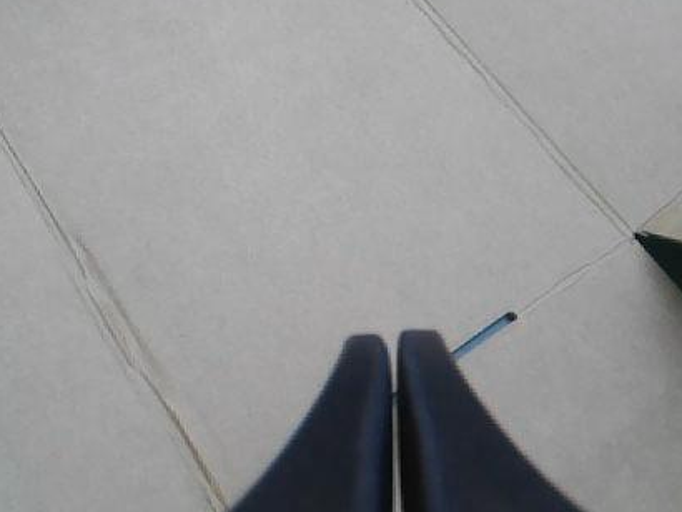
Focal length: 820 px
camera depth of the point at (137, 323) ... 0.291 metres
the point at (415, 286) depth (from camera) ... 0.304 metres
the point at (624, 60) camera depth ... 0.354 metres
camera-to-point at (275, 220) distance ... 0.311 metres
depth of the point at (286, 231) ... 0.309 metres
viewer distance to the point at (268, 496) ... 0.081 metres
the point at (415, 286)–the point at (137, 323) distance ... 0.098 metres
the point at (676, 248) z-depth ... 0.320 metres
